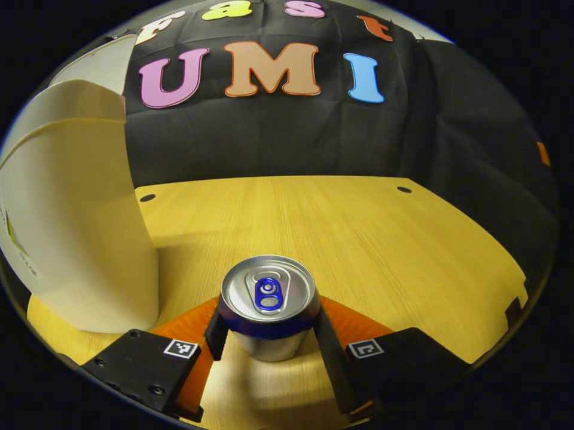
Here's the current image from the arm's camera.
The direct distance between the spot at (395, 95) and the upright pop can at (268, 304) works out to 85 cm.
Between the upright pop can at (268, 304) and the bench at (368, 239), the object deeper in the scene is the bench.
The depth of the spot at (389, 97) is 52 cm.
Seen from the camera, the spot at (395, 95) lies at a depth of 51 cm.
